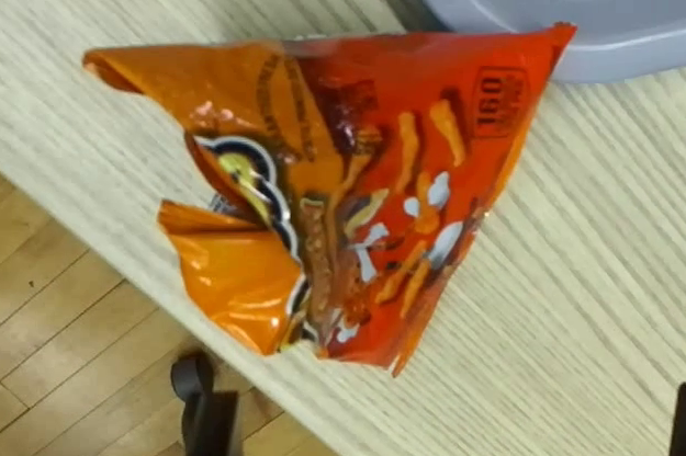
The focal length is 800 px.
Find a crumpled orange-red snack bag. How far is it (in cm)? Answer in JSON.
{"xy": [367, 195], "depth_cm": 18.5}
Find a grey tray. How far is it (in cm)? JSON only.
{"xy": [629, 58], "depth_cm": 21.5}
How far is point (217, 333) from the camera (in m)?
0.275
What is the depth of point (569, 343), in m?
0.276
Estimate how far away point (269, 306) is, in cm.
19.7
